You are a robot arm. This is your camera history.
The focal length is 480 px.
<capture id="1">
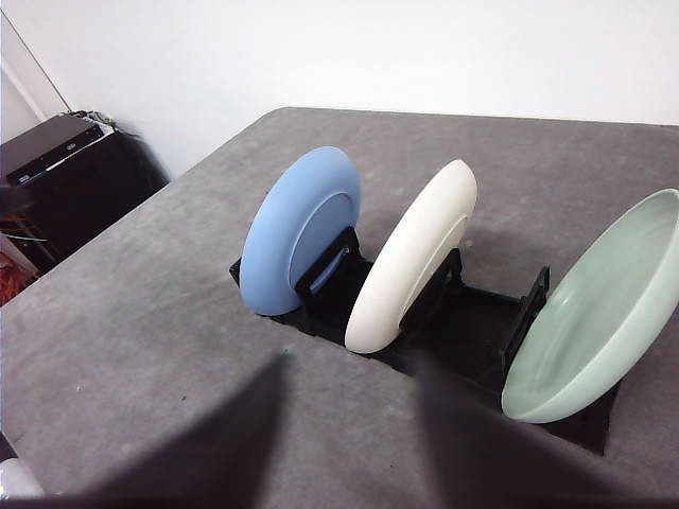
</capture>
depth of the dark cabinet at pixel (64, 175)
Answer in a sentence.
It's 159.8 cm away.
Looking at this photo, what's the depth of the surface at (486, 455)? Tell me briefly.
Looks like 7.7 cm.
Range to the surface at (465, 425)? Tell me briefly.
About 8.7 cm.
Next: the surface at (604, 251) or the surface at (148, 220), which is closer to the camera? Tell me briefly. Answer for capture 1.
The surface at (604, 251), by the look of it.
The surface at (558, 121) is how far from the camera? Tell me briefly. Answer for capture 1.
72.1 cm or so.
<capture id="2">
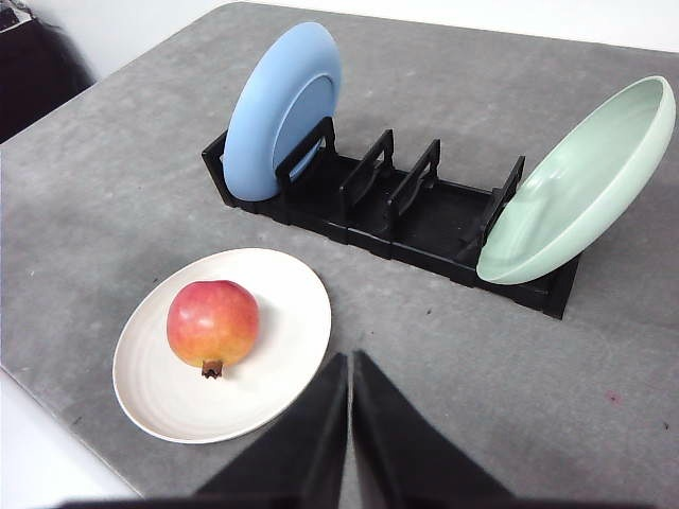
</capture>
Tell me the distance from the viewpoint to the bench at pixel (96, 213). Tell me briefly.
Estimated at 62.0 cm.
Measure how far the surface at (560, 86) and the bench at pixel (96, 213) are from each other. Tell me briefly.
63.1 cm
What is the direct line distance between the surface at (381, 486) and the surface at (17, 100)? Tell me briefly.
roughly 186.8 cm
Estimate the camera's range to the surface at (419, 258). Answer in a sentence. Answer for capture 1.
I'd estimate 34.7 cm.
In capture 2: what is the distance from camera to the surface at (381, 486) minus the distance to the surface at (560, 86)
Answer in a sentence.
I'd say -56.2 cm.
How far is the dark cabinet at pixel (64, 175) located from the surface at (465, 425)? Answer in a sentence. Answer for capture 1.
I'd say 181.5 cm.
